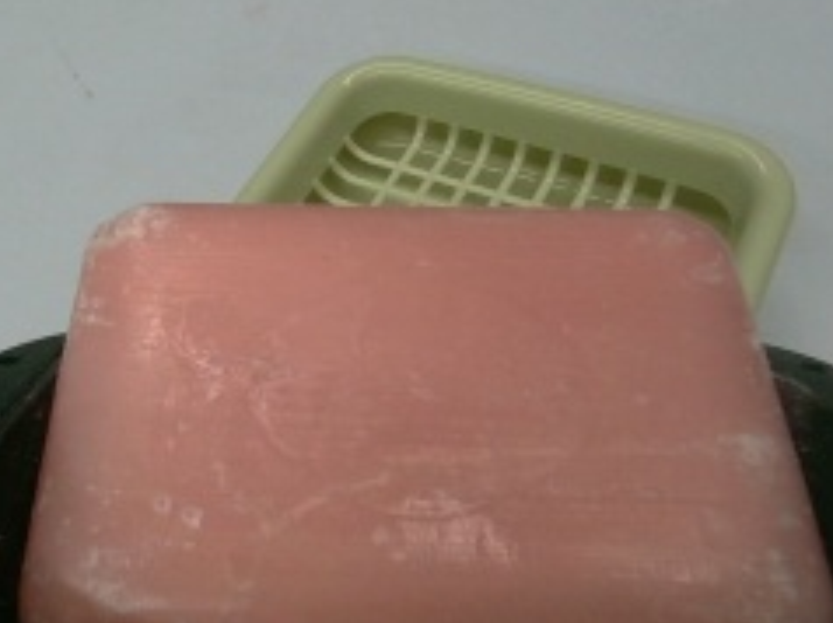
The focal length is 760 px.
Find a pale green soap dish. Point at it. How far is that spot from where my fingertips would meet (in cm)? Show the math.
Where the fingertips would meet: at (394, 393), depth: about 11.2 cm
Pale green soap dish: at (421, 131), depth: about 21.5 cm
Forward = object depth - fingertip depth = 21.5 - 11.2 = 10.3 cm
Right of the fingertips: about 1.6 cm
Down from the fingertips: about -6.8 cm
Total distance = sqrt(forward^2 + right^2 + down^2) = sqrt(10.3^2 + 1.6^2 + (-6.8)^2) = 12.4 cm
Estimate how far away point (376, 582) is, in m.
0.065
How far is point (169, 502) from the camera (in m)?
0.069
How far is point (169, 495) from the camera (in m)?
0.069
